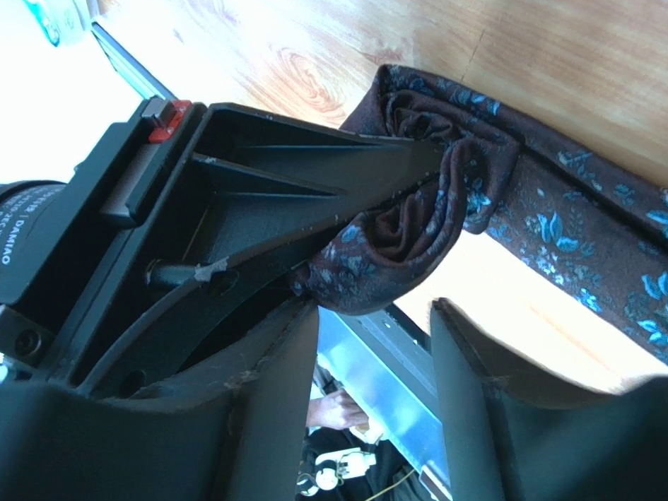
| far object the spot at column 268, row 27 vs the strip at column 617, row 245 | the spot at column 268, row 27 |
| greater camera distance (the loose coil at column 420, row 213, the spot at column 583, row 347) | the spot at column 583, row 347 |
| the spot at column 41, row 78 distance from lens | 725 millimeters |
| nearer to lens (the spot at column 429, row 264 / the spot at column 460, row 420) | the spot at column 460, row 420 |
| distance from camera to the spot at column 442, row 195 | 132 millimeters |
